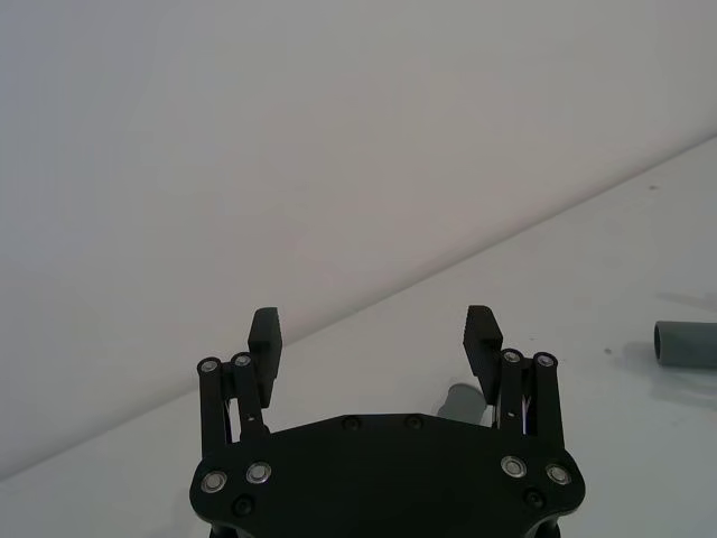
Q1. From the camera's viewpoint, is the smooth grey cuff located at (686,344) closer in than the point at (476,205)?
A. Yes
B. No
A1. A. Yes

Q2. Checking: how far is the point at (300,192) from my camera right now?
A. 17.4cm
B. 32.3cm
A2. B. 32.3cm

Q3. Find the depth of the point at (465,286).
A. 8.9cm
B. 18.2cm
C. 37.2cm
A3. C. 37.2cm

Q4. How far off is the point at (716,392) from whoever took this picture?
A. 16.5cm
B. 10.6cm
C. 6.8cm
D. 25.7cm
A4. D. 25.7cm

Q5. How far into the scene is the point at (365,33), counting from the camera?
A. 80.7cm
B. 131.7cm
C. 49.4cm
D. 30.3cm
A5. D. 30.3cm

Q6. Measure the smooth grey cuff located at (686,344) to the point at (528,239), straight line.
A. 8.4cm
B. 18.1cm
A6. B. 18.1cm

